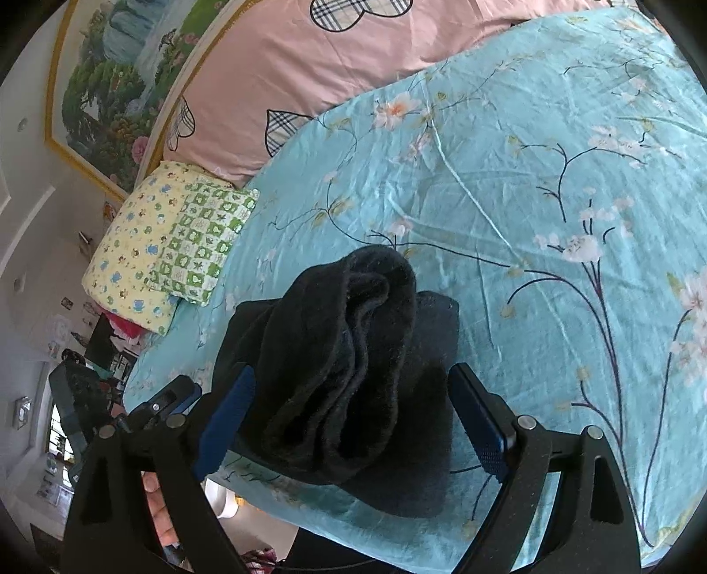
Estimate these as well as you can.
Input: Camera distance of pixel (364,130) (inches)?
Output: I'd estimate 17.3 inches.
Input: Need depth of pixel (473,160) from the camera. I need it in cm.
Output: Around 22.1 centimeters.
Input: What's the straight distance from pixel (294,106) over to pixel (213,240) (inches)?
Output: Around 15.3 inches, point to point.
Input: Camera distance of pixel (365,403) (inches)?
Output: 4.6 inches.
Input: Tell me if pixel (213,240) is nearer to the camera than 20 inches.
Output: nope
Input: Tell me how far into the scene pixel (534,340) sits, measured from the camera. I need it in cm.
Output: 11.5 centimeters from the camera.
